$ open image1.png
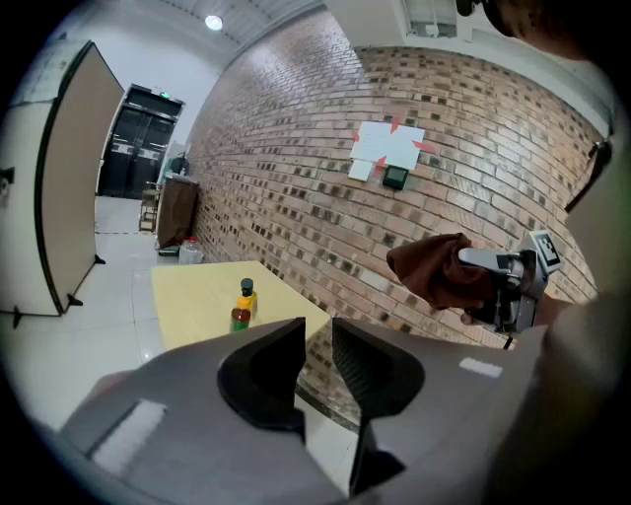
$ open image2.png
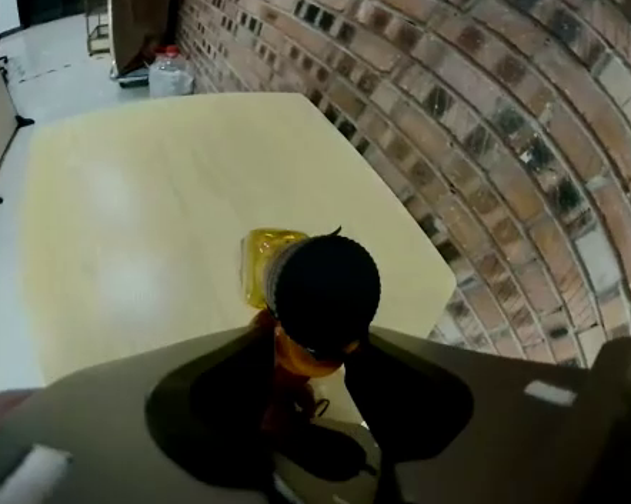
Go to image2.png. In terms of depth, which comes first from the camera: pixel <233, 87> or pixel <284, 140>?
Pixel <284, 140>
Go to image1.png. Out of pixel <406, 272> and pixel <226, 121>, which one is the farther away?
Pixel <226, 121>
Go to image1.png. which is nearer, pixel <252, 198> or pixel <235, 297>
Pixel <235, 297>
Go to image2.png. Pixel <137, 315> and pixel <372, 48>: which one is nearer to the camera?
Pixel <137, 315>
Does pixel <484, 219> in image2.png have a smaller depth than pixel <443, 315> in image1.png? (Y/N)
Y
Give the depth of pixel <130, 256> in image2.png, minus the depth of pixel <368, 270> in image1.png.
-41.0 cm
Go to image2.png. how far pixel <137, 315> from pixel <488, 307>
59.0 cm
